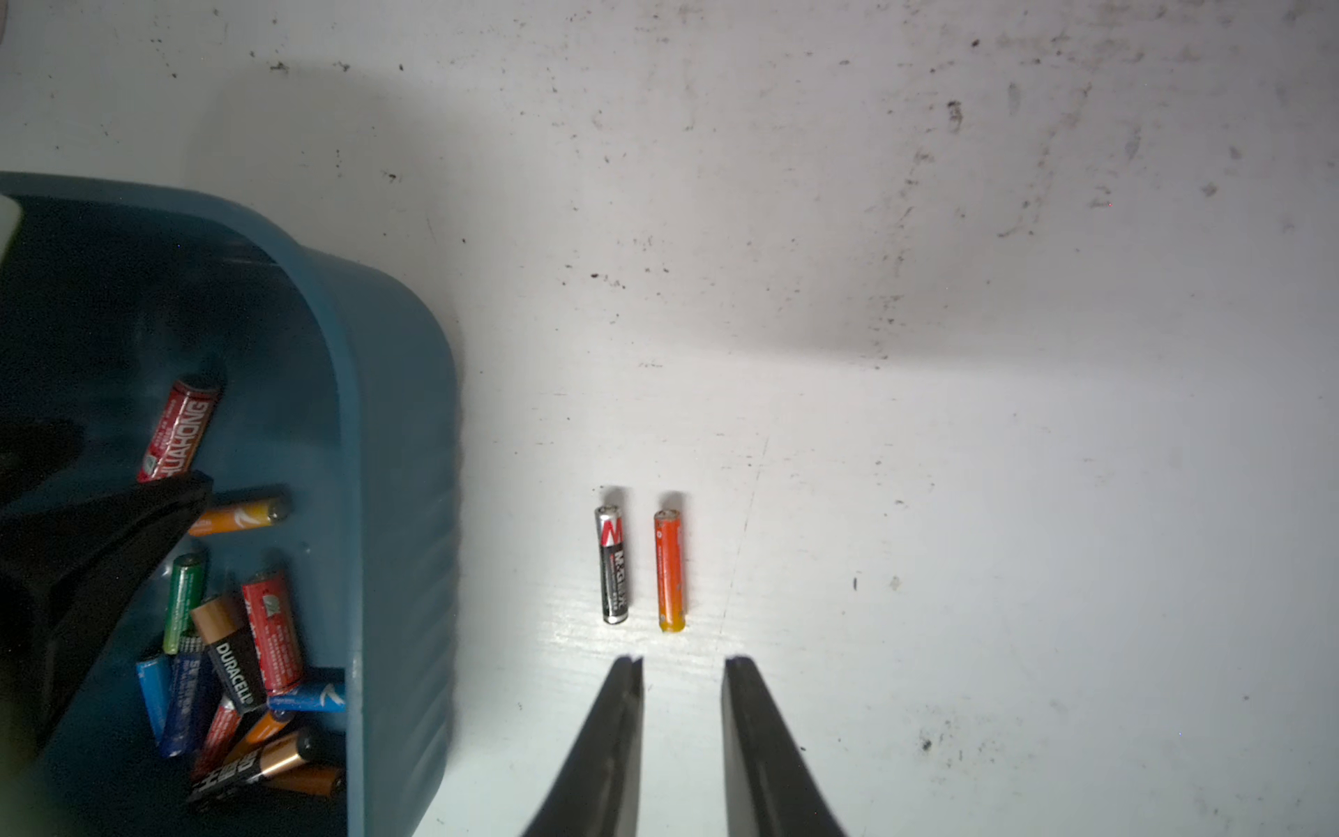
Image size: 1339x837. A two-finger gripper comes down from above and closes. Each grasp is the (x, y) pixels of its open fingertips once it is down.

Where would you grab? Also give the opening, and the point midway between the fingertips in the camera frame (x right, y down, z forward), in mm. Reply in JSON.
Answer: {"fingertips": [[666, 651], [676, 477]], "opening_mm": 67, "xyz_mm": [1, 54, 182]}

